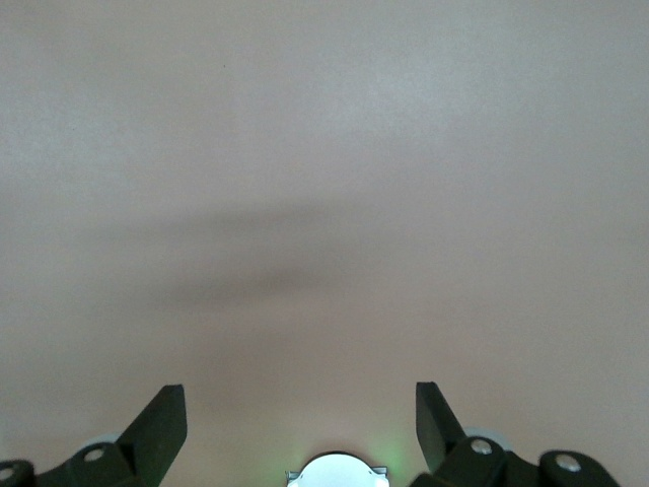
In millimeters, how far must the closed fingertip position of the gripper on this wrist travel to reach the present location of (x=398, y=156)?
476

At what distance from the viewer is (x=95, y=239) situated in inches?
24.62

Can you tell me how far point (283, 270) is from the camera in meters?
0.63

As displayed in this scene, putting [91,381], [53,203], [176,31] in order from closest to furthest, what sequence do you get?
[176,31] < [53,203] < [91,381]

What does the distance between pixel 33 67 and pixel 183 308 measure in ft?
1.37

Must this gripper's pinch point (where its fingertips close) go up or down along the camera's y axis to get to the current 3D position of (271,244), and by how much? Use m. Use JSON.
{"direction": "up", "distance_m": 0.061}

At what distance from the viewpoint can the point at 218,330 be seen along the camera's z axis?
0.66 m

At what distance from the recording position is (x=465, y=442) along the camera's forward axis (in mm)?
106

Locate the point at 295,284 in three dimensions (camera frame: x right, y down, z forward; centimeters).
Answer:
(-5.1, 6.4, 63.9)

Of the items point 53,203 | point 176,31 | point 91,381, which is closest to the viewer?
point 176,31

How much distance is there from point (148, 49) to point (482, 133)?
49.5 centimetres

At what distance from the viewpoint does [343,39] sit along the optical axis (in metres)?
0.55

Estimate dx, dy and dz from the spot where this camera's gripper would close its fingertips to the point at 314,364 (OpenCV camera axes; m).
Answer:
(-0.010, 0.146, 0.512)

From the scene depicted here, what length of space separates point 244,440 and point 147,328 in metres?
0.27

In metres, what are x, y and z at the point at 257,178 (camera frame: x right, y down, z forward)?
(-0.106, -0.102, 0.597)

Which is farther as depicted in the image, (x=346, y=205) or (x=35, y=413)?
(x=35, y=413)

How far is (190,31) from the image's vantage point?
0.55m

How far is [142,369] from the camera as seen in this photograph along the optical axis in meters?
0.69

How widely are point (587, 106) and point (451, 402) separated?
0.52 metres

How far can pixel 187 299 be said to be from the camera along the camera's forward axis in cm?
64.9

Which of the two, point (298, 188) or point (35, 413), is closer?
point (298, 188)

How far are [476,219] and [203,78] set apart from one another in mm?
457

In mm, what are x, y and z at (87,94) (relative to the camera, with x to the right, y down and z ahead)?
(-352, -221, 571)

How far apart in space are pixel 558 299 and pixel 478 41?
1.373 ft

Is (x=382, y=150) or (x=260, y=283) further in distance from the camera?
(x=260, y=283)

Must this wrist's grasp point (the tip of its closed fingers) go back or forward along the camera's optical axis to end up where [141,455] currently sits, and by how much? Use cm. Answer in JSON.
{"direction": "back", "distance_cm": 4.8}

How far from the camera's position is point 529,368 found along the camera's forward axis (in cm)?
66.7
